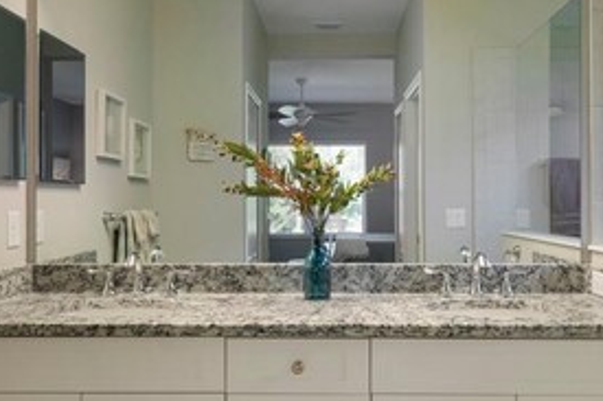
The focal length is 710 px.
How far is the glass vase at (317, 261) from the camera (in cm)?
216.4
